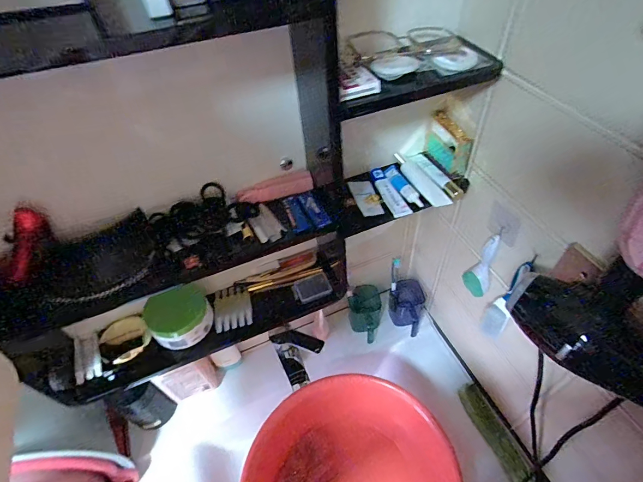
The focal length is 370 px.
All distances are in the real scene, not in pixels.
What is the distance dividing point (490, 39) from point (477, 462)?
0.79 m

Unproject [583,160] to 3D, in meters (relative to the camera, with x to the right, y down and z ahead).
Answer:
(0.295, -0.091, 0.397)

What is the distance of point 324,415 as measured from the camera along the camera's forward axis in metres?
0.73

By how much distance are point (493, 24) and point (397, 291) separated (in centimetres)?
58.2

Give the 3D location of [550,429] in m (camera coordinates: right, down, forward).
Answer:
(0.379, 0.312, 0.587)

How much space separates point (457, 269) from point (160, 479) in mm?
718

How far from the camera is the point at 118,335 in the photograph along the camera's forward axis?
2.104 ft

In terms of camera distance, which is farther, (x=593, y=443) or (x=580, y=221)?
(x=593, y=443)

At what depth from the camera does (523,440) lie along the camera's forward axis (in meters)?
0.72

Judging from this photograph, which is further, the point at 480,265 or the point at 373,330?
the point at 373,330

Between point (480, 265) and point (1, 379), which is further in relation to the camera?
point (480, 265)

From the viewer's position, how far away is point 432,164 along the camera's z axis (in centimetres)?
60.8

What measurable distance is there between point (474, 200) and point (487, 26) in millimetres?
258

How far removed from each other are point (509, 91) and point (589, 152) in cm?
13.6

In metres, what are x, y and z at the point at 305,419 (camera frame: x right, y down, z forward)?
(-0.030, 0.345, 0.727)

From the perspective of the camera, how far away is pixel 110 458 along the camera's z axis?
0.68 meters

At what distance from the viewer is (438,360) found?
85.8 centimetres

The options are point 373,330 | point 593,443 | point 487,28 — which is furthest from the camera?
point 373,330

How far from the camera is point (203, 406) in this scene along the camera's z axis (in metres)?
0.86

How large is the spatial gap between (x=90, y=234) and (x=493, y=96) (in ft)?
1.82

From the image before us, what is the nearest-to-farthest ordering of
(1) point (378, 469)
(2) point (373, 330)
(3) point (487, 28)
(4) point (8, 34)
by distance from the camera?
1. (4) point (8, 34)
2. (3) point (487, 28)
3. (1) point (378, 469)
4. (2) point (373, 330)

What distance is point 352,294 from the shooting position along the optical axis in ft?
2.94

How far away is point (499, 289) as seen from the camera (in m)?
0.61
